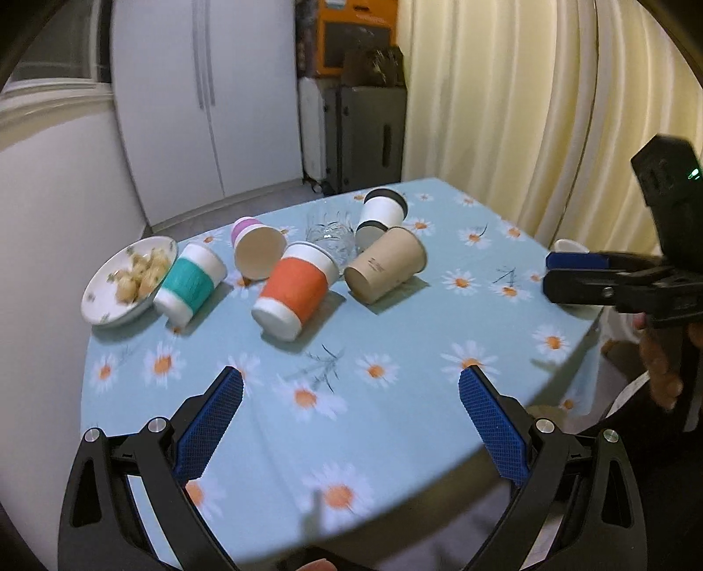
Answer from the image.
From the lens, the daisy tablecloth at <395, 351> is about 28.1 cm away.
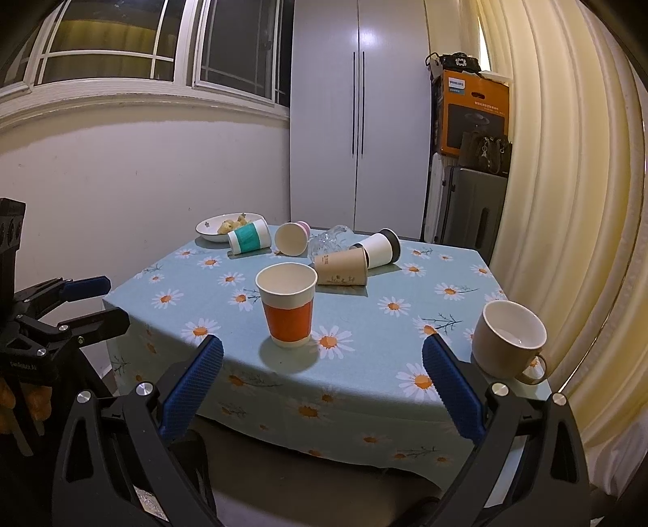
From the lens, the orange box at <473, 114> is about 101.1 cm away.
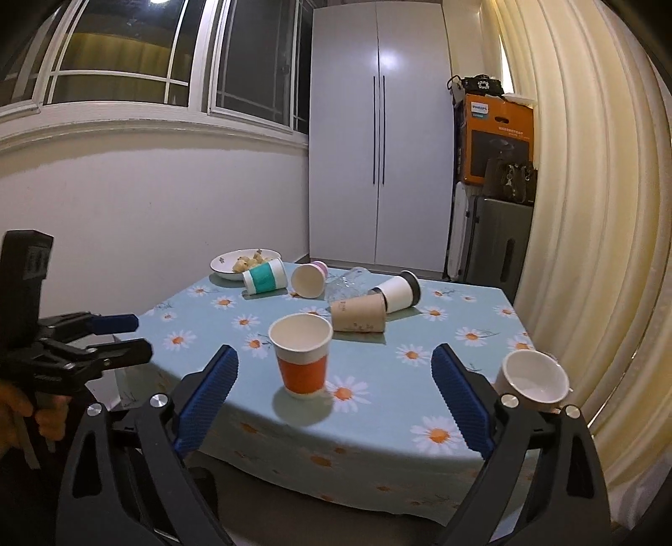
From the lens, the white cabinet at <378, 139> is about 152.5 cm away.
